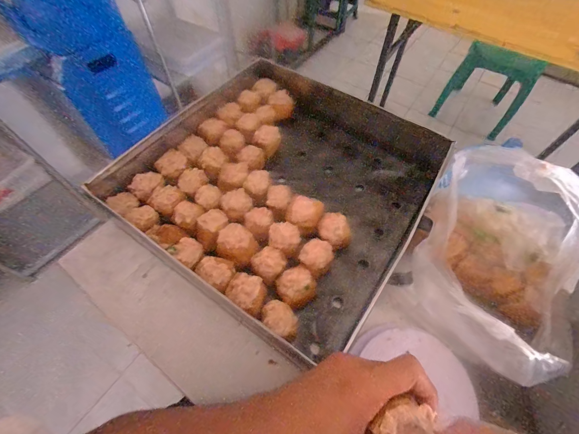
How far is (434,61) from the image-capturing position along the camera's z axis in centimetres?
209.6

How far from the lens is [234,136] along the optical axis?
0.47m

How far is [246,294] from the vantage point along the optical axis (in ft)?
1.09

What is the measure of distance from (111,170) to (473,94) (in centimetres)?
238.1

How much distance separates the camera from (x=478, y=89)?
1929mm

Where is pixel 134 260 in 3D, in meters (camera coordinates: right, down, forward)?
(-0.229, 0.065, 0.408)

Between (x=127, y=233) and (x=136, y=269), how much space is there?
5.9cm

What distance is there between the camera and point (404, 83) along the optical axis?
1924 millimetres

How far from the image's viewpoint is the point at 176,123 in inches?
17.45

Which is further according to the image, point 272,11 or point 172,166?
point 272,11

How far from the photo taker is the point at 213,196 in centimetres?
42.2

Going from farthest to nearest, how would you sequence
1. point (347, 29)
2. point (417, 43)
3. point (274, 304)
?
point (347, 29) > point (417, 43) > point (274, 304)

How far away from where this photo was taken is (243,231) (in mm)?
383

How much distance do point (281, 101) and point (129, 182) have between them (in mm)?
312

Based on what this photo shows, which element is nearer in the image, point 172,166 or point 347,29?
point 172,166

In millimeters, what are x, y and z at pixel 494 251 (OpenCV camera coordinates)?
(294, 50, 384)

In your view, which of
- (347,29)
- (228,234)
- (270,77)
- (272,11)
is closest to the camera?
(228,234)

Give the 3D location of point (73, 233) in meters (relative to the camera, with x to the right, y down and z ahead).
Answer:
(-0.320, 0.025, 0.409)

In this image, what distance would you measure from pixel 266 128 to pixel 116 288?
34.5 centimetres

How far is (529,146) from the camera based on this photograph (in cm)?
158.5

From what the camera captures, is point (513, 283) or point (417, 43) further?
point (417, 43)

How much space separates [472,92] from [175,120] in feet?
7.44

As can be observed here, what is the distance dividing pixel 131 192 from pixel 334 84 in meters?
2.24
